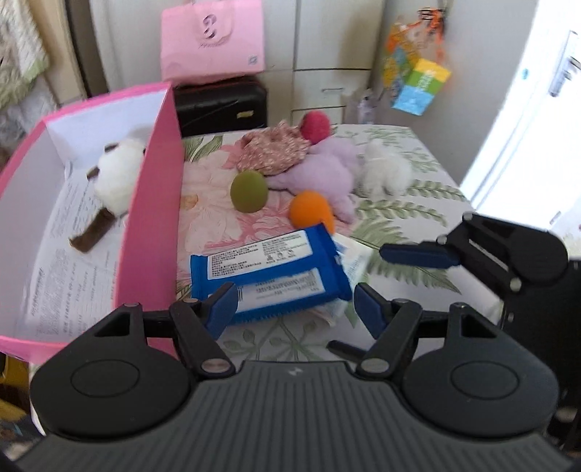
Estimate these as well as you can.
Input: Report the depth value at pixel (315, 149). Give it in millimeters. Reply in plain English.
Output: The distance from the camera to pixel (315, 149) is 319 mm.
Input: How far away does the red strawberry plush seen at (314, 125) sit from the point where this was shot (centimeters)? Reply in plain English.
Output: Measured from the camera, the red strawberry plush seen at (314, 125) is 32.5 cm away.
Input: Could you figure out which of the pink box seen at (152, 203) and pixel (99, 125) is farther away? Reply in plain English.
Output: Of the pink box seen at (152, 203) and pixel (99, 125), the camera is farther from pixel (99, 125).
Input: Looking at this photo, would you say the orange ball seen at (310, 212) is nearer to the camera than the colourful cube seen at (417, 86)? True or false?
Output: true
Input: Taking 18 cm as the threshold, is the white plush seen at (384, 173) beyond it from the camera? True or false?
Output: true
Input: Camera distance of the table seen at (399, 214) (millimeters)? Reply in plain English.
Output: The table seen at (399, 214) lies at roughly 305 mm from the camera.
